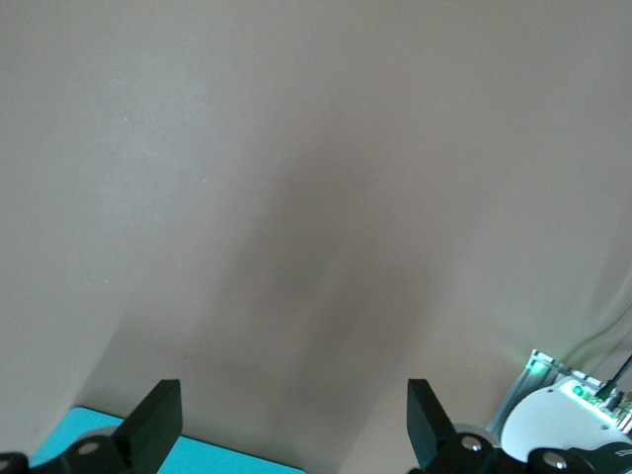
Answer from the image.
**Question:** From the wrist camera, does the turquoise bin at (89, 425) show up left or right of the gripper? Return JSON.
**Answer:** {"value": "left"}

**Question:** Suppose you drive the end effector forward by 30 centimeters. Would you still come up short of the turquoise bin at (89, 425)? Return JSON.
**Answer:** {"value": false}

